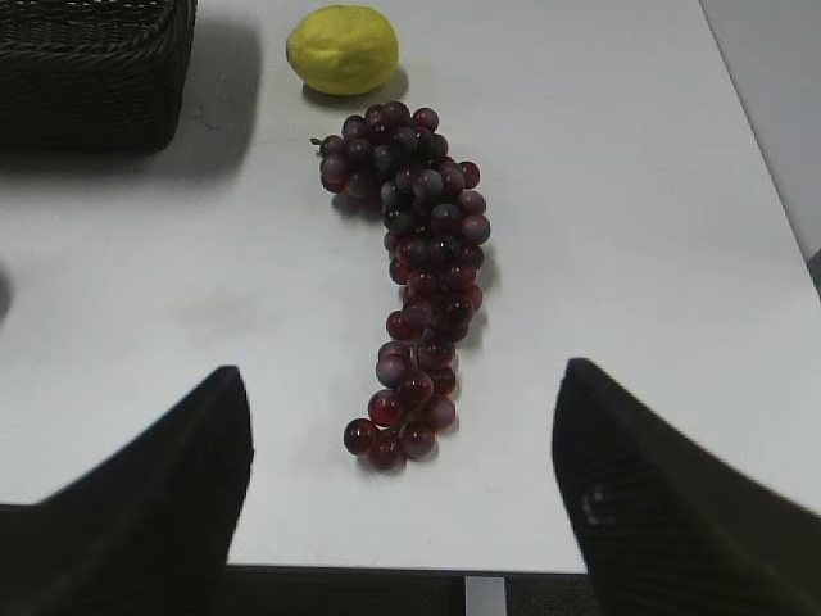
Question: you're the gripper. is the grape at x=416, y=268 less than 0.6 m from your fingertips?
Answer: yes

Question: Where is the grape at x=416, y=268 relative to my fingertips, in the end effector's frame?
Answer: 0.010 m right, then 0.074 m down, then 0.247 m forward

